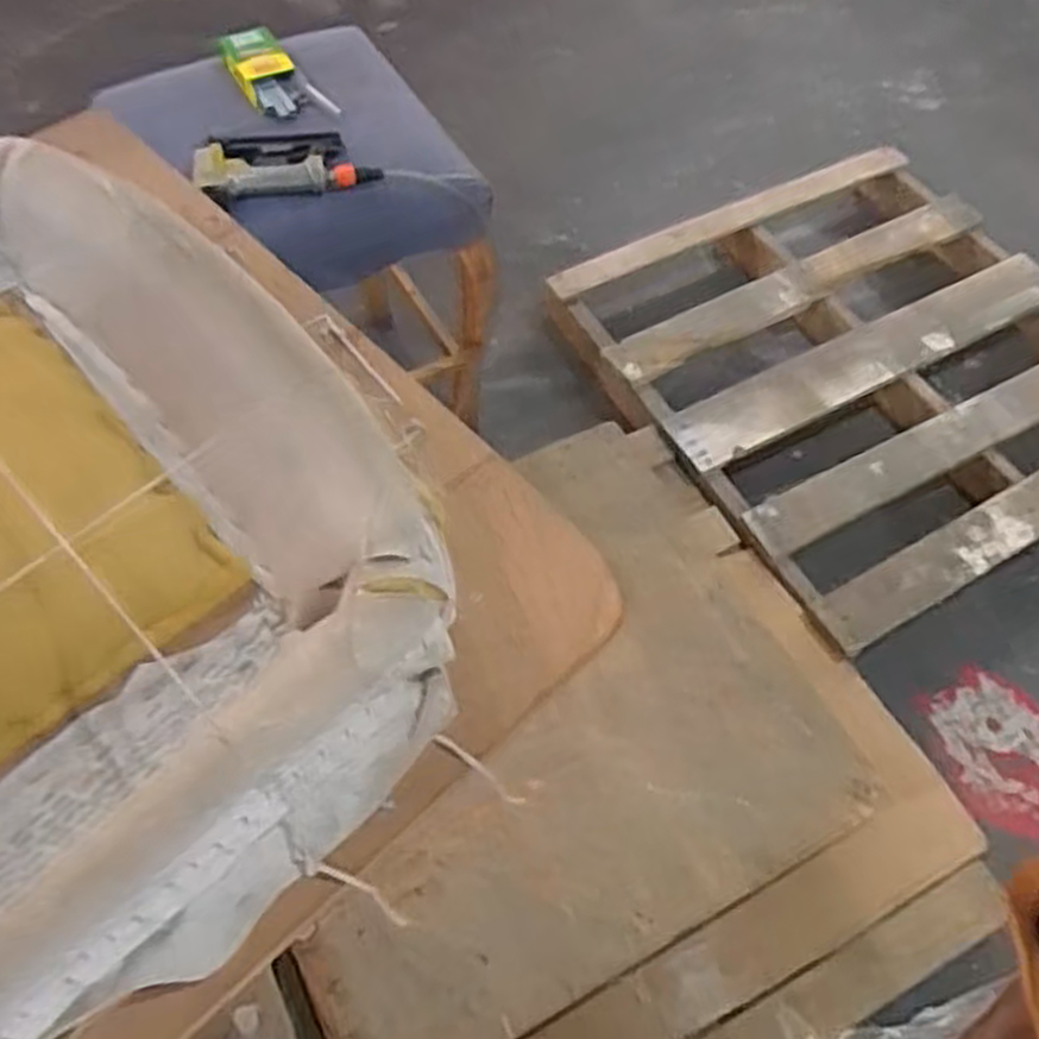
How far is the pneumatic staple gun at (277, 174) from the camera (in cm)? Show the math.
Edge pixels: (191, 180), (381, 169)
Actual size ≈ 25.8 cm
Size in the image = √((381 - 191)² + (180 - 169)²) = 190 px
Focal length ≈ 940 px
Distance from the camera = focal length · actual size / size in the image = 940 · 25.8 / 190 = 127.6 cm
